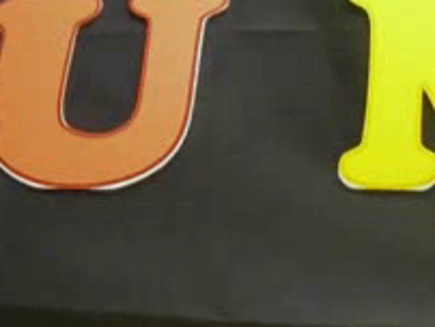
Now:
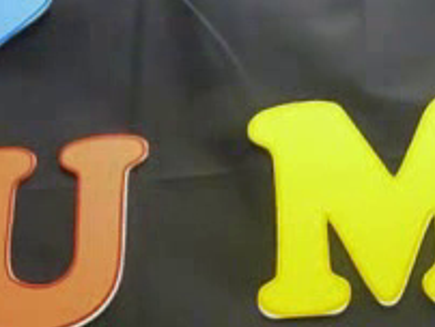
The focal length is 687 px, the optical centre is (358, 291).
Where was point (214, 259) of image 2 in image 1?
[293, 119]
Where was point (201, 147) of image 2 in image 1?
[289, 2]
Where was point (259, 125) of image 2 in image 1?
out of view
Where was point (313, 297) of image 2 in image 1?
[399, 170]
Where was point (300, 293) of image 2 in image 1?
[385, 165]
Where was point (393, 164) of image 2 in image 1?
out of view
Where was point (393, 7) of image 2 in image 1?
out of view
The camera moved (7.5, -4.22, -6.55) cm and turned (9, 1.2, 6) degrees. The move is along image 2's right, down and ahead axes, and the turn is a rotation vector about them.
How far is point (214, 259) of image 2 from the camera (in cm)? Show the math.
Match in image 1: (293, 119)
Lens distortion: too large to triangulate
Depth by eye ≈ 83.9 cm
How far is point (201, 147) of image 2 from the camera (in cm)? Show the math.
Match in image 1: (289, 2)
Lens distortion: too large to triangulate
Depth by eye ≈ 86.4 cm
